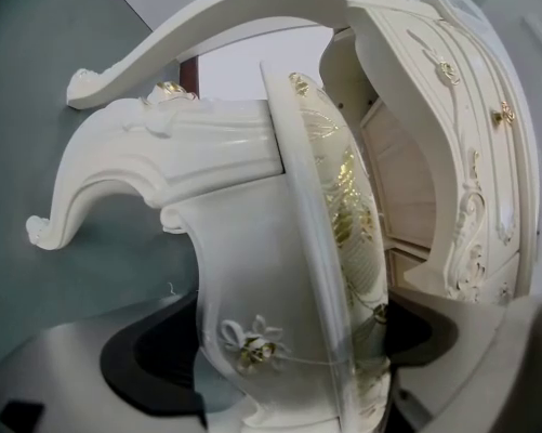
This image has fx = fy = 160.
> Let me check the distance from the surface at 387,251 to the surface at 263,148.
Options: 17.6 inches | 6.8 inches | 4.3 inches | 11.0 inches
17.6 inches
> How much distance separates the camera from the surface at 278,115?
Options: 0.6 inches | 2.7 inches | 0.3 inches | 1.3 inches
2.7 inches
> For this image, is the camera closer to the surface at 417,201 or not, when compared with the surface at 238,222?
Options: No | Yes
No
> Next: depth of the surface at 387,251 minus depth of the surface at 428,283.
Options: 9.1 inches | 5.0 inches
9.1 inches
